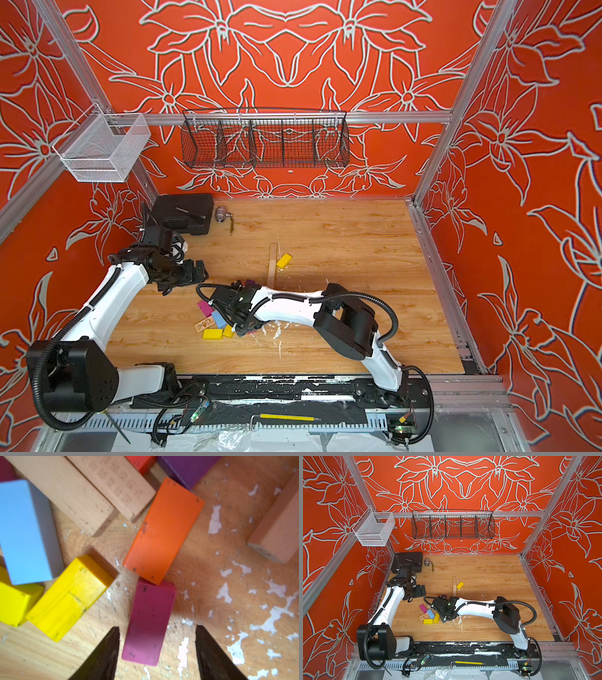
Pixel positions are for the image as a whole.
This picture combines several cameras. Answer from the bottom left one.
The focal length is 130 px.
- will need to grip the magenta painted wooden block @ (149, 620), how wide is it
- 1.1 inches
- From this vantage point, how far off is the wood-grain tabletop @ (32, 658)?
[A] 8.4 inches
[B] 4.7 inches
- B
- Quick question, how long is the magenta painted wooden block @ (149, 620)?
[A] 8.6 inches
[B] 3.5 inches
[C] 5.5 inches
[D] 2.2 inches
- D
